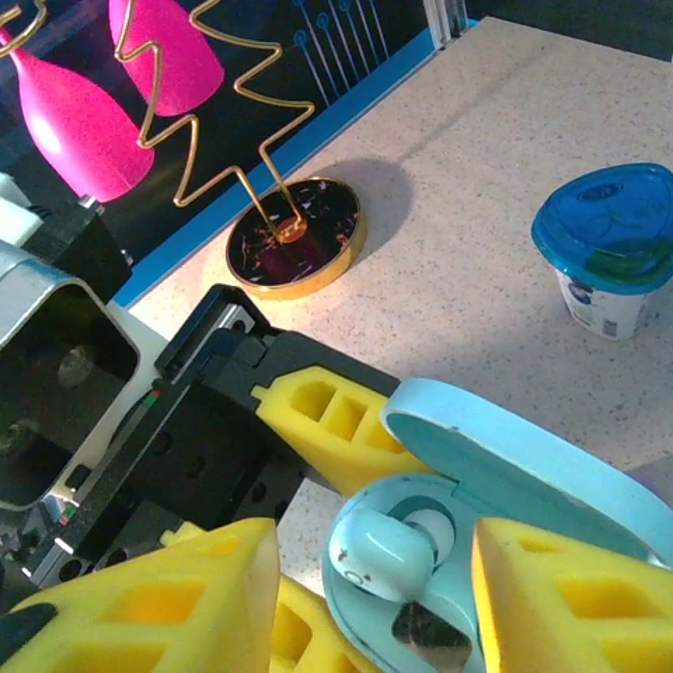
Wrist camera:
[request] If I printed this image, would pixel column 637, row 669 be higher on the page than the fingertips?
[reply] no
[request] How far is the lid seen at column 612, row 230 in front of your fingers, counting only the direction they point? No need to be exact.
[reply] 11in
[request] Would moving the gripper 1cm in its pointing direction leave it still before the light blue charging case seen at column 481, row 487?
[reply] yes
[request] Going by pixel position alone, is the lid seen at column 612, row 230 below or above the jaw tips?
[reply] above
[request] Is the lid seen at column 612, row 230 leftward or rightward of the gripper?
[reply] right
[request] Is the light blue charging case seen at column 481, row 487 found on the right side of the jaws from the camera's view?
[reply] yes
